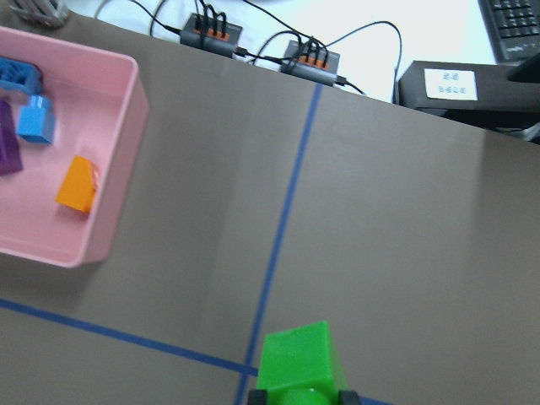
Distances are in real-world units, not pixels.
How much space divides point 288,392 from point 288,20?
669 millimetres

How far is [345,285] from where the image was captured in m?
0.54

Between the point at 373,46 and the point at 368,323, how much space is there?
19.20 inches

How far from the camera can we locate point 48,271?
495 millimetres

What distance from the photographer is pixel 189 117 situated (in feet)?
1.79

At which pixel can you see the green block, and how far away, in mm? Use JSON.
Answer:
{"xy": [295, 359], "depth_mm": 188}

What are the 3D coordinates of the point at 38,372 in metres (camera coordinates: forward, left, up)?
(0.477, 0.285, -0.211)

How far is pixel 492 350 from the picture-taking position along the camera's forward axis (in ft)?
1.81

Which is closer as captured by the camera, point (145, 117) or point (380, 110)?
point (145, 117)

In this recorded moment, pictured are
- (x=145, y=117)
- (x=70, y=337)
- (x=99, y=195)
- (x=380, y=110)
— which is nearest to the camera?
(x=99, y=195)

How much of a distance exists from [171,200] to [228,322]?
0.590 ft

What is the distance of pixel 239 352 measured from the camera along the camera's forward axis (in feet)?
1.67

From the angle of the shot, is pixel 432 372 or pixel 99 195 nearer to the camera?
pixel 99 195

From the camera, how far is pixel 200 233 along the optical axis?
525mm

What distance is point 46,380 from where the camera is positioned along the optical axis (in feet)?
1.56

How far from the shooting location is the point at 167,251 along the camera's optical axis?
20.35 inches

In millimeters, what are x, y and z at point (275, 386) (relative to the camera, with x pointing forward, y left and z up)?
(175, -2, -83)

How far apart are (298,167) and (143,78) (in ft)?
0.82
